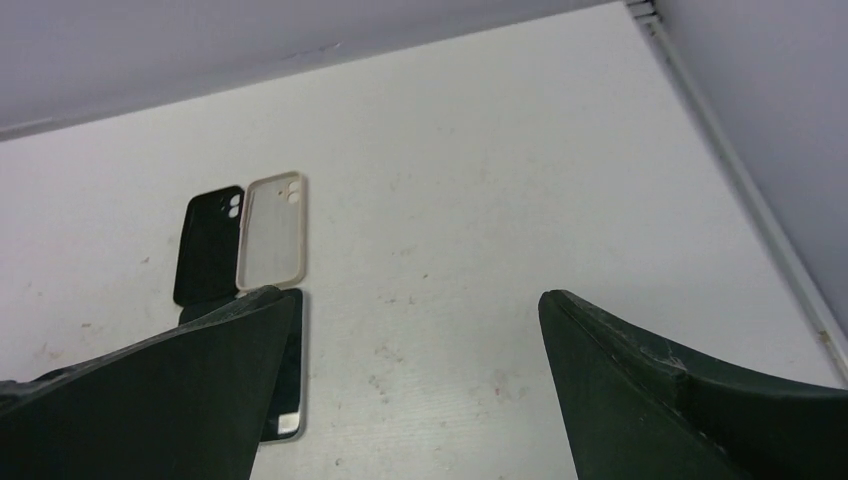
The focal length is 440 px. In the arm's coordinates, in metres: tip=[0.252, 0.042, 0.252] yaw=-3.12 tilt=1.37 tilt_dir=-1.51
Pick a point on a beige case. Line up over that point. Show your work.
Beige case: pixel (272, 240)
Spot straight below the gripper: (473, 401)
Gap right in the image ≈ -0.219 m
Gap up in the image ≈ 0.179 m
Image right, in the arm's axes = (cos(yaw), sin(yaw)) = (cos(-3.12), sin(-3.12)) = (-1.000, -0.022)
Image up, in the arm's axes = (-sin(yaw), cos(yaw)) = (0.022, -1.000)
Move = gap right × image right + gap up × image up = -0.219 × (-1.000, -0.022) + 0.179 × (0.022, -1.000) = (0.223, -0.174) m
Target = tip + move = (0.252, 0.042) + (0.223, -0.174) = (0.475, -0.132) m
Distance to move = √(0.223² + (-0.174)²) = 0.283 m
Lined up already (within 0.02 m)? 0.283 ≥ 0.02, so no
